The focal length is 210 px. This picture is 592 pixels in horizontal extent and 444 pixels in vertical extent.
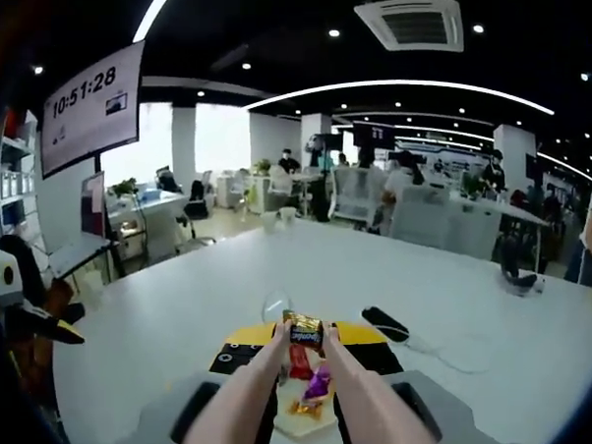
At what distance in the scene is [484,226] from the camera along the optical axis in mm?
639

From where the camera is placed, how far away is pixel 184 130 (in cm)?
399.9

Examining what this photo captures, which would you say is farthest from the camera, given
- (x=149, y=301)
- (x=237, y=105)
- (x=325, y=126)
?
(x=325, y=126)

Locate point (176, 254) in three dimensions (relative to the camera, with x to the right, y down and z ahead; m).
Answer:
(-1.487, 0.398, 2.259)

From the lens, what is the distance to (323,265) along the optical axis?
631mm

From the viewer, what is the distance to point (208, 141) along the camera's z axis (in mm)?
4533

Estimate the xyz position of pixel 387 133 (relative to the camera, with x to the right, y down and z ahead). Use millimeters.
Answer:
(1217, -1205, 2415)

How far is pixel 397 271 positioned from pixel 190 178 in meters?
4.854

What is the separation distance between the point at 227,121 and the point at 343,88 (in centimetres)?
300.9

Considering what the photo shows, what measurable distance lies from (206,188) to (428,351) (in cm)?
260.1

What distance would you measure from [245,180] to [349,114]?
151.48 inches

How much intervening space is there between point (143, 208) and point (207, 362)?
1.920 metres

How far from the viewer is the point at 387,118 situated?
5.228m

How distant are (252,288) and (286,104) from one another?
20.175 ft

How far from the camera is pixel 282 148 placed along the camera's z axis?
20.056 ft

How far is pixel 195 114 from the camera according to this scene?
408.6 centimetres

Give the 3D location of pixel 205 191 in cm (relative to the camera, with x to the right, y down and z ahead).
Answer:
(-109.4, -37.4, 231.7)

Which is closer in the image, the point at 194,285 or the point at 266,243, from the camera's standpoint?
the point at 194,285

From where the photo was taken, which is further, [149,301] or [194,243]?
[194,243]

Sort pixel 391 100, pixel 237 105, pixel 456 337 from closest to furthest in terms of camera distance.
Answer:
pixel 456 337 < pixel 391 100 < pixel 237 105

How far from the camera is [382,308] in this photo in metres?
0.418

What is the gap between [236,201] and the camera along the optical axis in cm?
451.4
